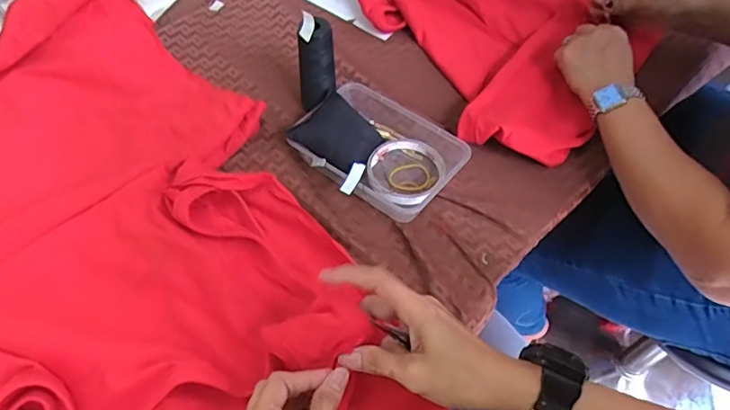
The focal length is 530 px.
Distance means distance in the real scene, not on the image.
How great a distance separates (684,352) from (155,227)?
25.78 inches

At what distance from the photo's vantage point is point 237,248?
510 mm

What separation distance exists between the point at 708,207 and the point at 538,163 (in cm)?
17.2

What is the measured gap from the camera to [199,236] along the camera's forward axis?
500 mm

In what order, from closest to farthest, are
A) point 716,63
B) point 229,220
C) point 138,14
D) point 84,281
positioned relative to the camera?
point 84,281
point 229,220
point 138,14
point 716,63

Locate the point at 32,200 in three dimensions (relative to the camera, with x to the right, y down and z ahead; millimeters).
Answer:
(-345, -4, 546)

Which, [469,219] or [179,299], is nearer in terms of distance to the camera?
[179,299]

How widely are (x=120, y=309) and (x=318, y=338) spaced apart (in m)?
0.189

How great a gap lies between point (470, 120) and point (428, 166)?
0.071 metres

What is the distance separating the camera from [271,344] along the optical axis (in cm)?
42.8

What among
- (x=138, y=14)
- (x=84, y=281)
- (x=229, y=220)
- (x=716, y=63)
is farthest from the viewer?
(x=716, y=63)

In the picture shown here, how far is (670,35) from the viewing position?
715 mm

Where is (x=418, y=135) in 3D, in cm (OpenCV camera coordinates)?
(6.2, -8.0, 60.6)

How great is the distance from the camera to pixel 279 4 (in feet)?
2.427

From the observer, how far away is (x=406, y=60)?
2.279ft

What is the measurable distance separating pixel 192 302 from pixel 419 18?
18.17 inches

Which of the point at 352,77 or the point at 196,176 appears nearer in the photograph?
the point at 196,176

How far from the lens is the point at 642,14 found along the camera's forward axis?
67.2cm

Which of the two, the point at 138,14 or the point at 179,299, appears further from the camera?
the point at 138,14

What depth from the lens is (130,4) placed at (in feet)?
2.093

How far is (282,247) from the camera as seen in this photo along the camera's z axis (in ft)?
1.737

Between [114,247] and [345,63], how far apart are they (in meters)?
0.352

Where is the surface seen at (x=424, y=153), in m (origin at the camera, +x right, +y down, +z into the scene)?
(0.068, -0.059, 0.596)
